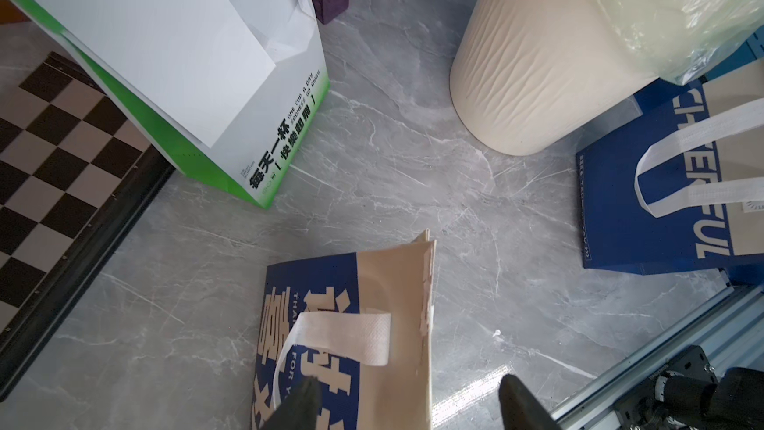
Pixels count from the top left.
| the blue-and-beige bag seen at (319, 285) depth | 233 mm |
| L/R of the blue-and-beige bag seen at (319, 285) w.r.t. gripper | left |
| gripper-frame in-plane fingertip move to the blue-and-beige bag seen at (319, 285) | 73 mm to the left and 57 mm down |
